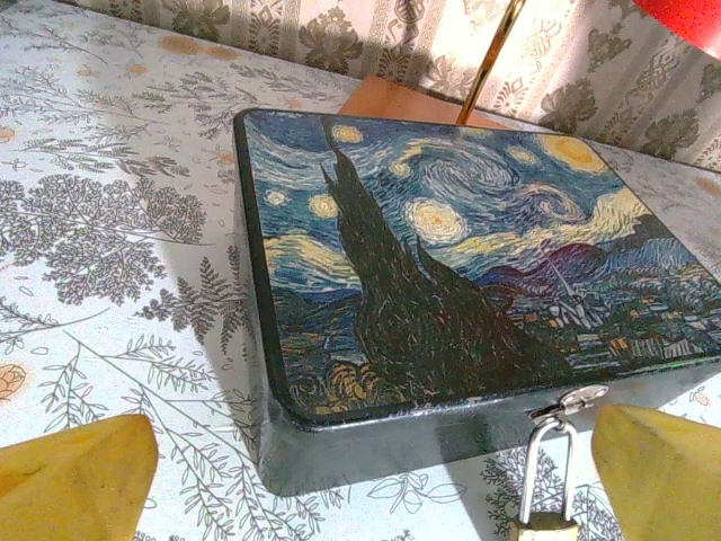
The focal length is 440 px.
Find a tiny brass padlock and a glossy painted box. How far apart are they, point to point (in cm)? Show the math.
Tiny brass padlock: at (530, 524), depth ~ 18.9 cm
Glossy painted box: at (454, 276), depth ~ 18.8 cm
Offset in the image plane ~ 11.3 cm
Depth offset = 18.9 - 18.8 = 0.1 cm
Straight-line distance = sqrt(offset in the image plane**2 + depth offset**2) = sqrt(11.3**2 + 0.1**2) = 11.3 cm
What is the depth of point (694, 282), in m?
0.229
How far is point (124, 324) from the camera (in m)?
0.229
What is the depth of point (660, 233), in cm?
25.2
